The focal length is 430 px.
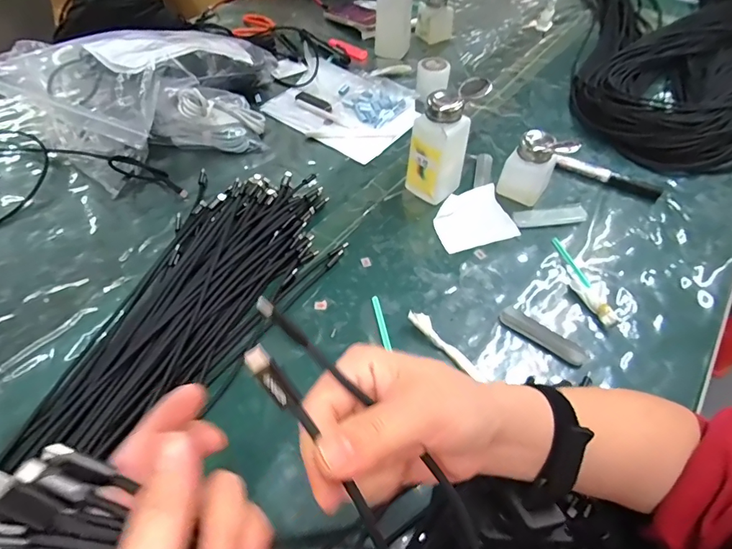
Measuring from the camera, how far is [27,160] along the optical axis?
1.953 feet

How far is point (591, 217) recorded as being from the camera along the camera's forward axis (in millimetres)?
533

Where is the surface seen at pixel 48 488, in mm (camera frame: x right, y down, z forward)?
(-121, 82, 163)

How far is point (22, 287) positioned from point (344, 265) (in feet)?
1.145

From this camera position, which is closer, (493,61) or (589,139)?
(589,139)

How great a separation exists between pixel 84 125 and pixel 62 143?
9.8 cm

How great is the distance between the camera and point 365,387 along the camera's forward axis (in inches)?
7.57

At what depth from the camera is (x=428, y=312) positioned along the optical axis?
0.444 metres

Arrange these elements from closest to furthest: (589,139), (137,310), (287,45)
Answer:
(137,310) < (589,139) < (287,45)

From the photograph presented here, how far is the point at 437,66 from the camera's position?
675 mm

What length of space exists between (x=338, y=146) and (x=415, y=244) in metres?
0.219

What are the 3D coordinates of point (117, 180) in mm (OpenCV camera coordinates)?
(-321, -122, 554)

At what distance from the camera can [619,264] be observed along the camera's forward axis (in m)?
0.484

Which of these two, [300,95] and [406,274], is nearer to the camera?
[406,274]

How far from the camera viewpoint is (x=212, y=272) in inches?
16.49

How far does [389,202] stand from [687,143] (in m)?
0.436

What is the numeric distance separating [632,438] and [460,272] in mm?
234

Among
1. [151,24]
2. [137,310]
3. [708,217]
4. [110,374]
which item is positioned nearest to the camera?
[110,374]

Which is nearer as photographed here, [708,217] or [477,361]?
[477,361]

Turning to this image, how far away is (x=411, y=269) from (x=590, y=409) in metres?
0.236

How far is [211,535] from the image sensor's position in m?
0.172

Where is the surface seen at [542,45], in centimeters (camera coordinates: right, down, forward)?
(34.4, -44.7, 83.5)

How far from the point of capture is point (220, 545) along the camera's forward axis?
0.171 meters
